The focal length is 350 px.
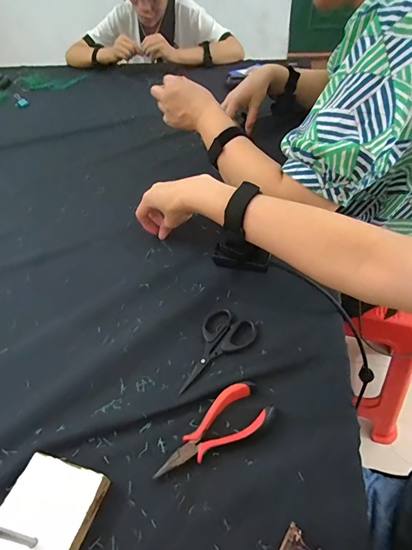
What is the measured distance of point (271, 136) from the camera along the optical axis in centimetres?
79.0

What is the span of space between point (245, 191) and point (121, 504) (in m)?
0.320

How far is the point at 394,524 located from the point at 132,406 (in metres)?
0.318

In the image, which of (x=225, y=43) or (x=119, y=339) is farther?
(x=225, y=43)

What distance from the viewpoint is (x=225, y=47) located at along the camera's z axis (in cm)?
113.9

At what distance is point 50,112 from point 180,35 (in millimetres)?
555

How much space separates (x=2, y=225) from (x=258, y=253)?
0.423 m

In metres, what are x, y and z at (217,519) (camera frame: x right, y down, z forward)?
(0.009, 0.193, 0.279)

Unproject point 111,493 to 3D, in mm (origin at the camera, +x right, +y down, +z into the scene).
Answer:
(-80, 184, 297)

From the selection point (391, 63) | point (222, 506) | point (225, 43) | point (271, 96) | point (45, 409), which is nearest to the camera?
point (222, 506)

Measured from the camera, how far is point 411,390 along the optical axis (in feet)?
3.224

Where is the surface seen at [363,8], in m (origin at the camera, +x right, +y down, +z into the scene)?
(0.194, -0.329, 0.435)

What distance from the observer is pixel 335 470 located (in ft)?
0.976

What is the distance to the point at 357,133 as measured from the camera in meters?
0.416

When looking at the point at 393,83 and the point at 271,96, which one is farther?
the point at 271,96

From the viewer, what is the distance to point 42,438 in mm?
332

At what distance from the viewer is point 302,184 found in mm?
453

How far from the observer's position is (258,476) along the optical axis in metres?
0.297

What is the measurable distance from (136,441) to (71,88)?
108.6cm

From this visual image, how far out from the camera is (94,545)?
274mm

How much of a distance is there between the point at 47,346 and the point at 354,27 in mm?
539

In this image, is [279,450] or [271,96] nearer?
[279,450]

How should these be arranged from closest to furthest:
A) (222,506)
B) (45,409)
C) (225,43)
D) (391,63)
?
(222,506), (45,409), (391,63), (225,43)
